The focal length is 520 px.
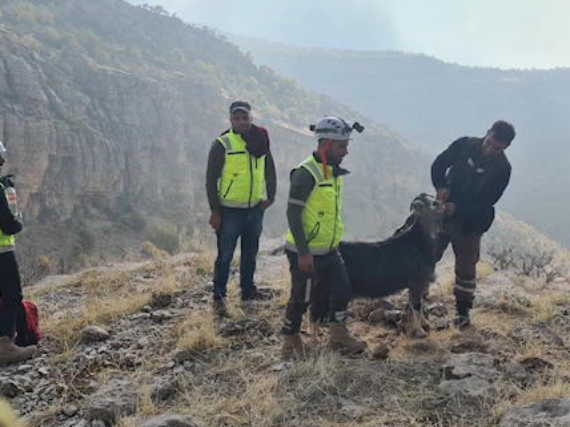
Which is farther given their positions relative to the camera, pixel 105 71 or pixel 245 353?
pixel 105 71

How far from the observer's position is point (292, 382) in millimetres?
3921

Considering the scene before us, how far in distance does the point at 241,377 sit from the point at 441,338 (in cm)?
197

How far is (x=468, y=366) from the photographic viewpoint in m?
3.92

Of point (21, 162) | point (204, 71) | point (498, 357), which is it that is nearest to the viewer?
point (498, 357)

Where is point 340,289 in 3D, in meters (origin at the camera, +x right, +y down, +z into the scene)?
(0.48, 0.66, 4.46)

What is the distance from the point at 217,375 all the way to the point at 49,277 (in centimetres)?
687

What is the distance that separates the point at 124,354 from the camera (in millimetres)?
4811

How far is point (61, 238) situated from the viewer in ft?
83.7

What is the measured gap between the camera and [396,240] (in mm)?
5008

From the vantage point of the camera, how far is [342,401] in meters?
3.60

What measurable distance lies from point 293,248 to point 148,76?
36198 millimetres

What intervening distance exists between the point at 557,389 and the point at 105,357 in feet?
12.2

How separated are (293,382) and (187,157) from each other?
1354 inches

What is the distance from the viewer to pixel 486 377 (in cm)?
375

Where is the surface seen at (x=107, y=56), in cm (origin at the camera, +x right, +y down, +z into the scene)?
(-1252, -1115, 3763)

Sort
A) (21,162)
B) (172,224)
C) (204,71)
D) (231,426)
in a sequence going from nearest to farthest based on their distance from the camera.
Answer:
(231,426) → (21,162) → (172,224) → (204,71)

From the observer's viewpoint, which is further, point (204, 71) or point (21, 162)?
point (204, 71)

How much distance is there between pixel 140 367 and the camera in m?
4.47

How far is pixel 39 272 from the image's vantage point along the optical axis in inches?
468

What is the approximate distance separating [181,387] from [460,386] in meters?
2.07

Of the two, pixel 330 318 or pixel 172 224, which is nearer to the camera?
pixel 330 318

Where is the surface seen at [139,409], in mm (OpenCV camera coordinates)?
(-994, 1346, 3662)
